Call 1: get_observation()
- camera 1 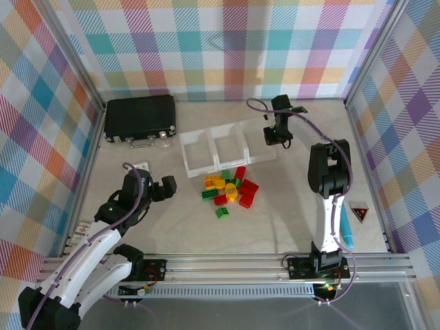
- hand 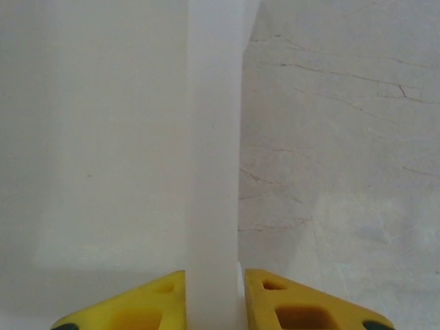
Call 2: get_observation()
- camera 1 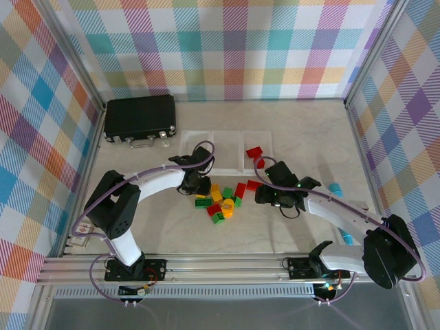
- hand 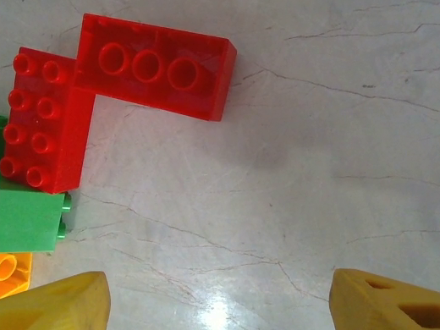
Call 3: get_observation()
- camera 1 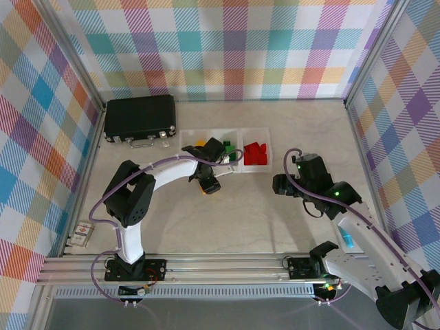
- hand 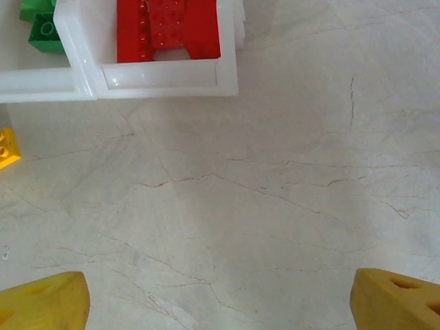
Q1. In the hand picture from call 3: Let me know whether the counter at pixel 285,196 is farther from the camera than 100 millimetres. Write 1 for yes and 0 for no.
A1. 1

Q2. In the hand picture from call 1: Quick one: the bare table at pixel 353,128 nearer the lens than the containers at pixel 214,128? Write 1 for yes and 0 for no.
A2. 0

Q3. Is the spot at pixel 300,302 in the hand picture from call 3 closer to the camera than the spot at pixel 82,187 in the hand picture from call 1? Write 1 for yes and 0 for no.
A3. 0

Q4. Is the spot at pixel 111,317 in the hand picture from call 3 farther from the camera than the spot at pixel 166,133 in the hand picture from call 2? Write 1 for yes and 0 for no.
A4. 1

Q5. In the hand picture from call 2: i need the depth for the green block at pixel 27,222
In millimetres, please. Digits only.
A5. 155

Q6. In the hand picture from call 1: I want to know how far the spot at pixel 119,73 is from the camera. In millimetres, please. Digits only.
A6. 136

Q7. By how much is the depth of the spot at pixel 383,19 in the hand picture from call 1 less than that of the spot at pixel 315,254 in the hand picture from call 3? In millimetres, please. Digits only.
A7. 115

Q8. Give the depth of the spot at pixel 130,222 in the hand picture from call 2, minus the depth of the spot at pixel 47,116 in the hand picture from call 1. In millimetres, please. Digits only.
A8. 30

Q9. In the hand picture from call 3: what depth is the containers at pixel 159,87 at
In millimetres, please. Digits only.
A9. 256

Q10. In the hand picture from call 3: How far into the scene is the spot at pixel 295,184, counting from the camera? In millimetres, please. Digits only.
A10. 259

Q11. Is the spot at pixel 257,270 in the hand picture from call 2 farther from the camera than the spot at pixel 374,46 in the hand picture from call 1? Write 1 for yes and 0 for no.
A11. 1

